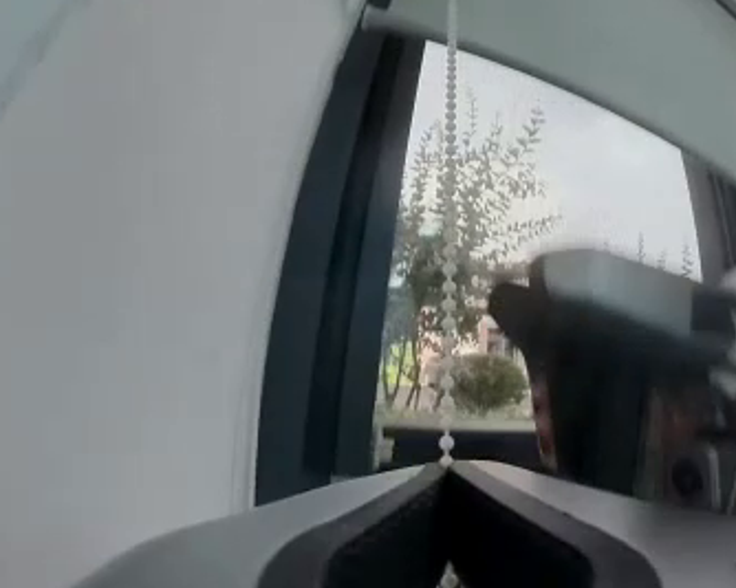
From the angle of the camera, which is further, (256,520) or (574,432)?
(574,432)

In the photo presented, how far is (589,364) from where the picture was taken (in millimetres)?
118

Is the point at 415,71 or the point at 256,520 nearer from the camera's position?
the point at 256,520

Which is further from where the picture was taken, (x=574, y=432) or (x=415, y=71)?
(x=415, y=71)

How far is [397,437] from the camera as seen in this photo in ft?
0.928

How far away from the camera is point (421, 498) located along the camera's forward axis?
8.3 cm

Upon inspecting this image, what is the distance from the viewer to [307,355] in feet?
0.828

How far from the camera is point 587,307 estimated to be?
102 mm

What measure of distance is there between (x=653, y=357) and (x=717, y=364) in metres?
0.032

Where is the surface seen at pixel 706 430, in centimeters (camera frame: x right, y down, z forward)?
(13.8, 5.8, 8.8)

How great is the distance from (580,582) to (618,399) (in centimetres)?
10.3

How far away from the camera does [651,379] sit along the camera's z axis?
110 millimetres

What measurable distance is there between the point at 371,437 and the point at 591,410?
7.71 inches

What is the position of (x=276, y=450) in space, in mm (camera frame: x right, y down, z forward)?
(-70, 114, 233)

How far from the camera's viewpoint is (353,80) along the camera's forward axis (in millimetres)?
300

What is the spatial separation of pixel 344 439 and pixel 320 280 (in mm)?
134

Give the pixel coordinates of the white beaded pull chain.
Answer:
(450,223)

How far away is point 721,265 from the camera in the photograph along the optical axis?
394mm
